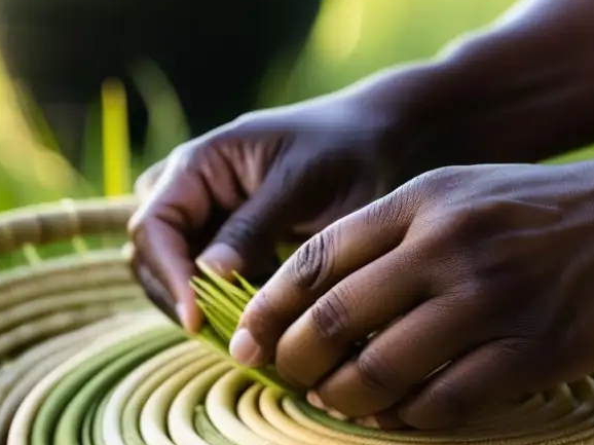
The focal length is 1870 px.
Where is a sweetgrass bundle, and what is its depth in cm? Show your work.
Position in the image: (227, 317)
Edge pixels: (200, 264), (280, 390)
Span in pixels = sqrt((280 - 200)^2 + (390 - 264)^2) = 149 px
True span ≈ 5.0 cm
Depth = focal length * true span / span in pixels = 1870 * 5.0 / 149 = 62.8 cm
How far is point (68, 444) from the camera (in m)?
0.615
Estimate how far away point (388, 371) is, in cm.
57.7
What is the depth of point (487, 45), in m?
0.746
